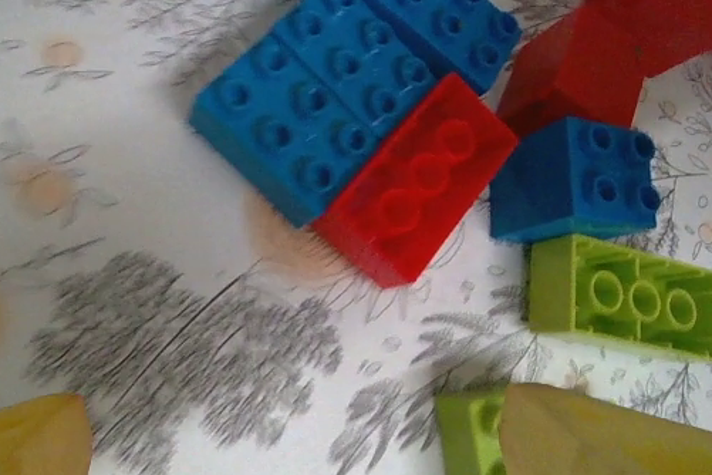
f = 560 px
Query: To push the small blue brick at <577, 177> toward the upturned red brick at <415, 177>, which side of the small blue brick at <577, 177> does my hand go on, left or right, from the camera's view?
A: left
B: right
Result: B
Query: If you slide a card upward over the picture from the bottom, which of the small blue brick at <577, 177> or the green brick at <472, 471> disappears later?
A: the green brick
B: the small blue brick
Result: B
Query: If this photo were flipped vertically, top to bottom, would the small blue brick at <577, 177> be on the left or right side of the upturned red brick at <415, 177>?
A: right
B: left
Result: A
